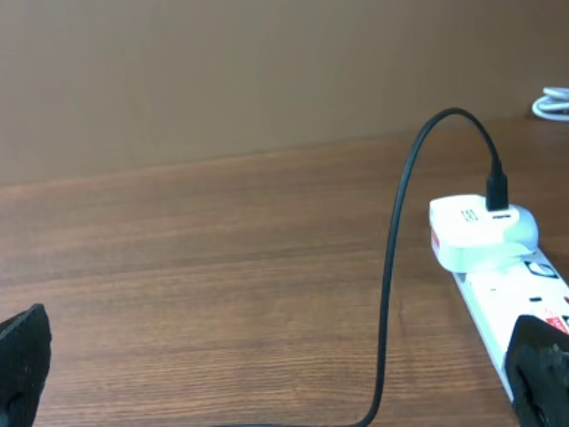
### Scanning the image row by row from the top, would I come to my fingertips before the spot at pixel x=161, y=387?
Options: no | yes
yes

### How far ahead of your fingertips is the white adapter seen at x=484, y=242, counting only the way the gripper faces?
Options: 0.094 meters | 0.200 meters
0.200 meters

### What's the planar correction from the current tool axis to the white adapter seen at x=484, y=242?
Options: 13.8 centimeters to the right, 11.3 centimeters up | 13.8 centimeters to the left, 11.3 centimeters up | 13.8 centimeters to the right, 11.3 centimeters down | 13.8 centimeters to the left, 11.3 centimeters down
13.8 centimeters to the right, 11.3 centimeters down

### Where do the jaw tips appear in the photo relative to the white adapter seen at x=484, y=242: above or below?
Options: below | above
below

